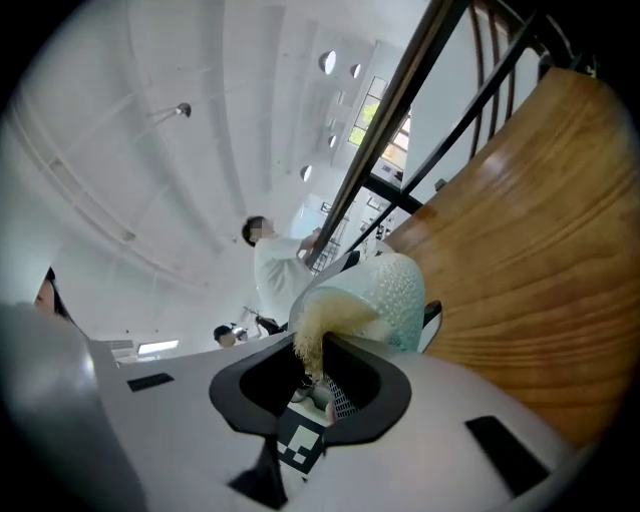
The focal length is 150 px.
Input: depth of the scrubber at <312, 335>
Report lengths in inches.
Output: I'd say 3.5 in.
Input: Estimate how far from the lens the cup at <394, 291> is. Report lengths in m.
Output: About 0.102 m from the camera.
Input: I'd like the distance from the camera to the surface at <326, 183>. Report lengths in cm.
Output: I'd estimate 512.5 cm.
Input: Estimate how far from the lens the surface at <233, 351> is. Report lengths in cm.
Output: Its depth is about 6.7 cm.
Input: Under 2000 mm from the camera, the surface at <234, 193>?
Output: no
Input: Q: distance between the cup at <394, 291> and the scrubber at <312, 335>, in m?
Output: Looks like 0.065 m.
